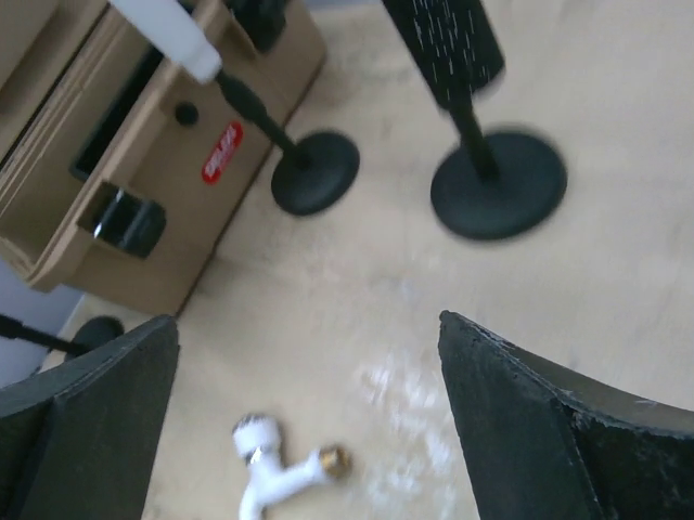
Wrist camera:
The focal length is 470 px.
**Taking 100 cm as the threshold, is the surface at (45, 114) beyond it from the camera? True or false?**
false

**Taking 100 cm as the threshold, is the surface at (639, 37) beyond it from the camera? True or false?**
false

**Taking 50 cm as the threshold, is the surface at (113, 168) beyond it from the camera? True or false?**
false

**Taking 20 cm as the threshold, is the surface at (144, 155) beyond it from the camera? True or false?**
true

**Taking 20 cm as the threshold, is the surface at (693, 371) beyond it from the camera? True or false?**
true

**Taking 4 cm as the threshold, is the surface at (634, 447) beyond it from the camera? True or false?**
true

